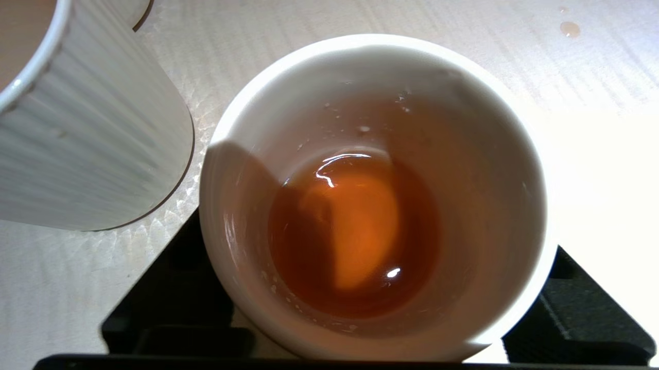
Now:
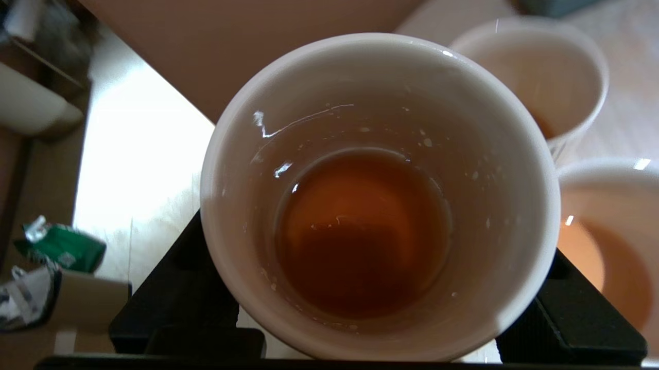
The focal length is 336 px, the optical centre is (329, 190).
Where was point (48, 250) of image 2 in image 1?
out of view
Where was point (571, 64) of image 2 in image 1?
out of view
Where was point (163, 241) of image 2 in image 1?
out of view
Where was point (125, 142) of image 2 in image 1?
out of view
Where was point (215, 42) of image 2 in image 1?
out of view
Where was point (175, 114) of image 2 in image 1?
out of view
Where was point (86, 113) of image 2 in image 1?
out of view
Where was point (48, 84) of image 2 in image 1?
out of view
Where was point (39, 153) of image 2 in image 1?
out of view
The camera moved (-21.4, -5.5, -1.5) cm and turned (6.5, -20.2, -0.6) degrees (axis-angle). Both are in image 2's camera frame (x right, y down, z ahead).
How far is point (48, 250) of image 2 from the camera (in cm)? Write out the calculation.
In image 1: out of view, so can't triangulate
Depth by eye ~ 124.7 cm
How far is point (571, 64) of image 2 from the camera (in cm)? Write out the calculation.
In image 1: out of view, so can't triangulate
Depth by eye ~ 21.7 cm
